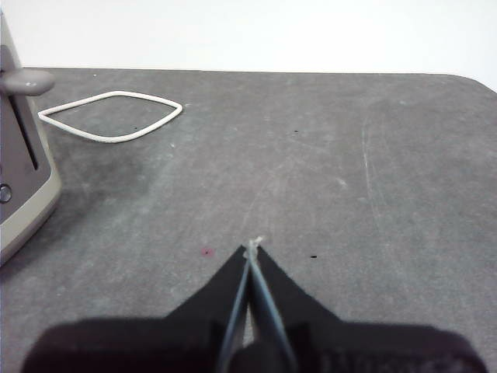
Q1. What's the depth of the button at [5, 192] in this frame? Answer in a sentence.
A1. The button at [5, 192] lies at roughly 26 cm from the camera.

Q2. Where's the button at [5, 192] relative to the claw, left or right? Answer in a sentence.
A2. Relative to the end effector, the button at [5, 192] falls on the left.

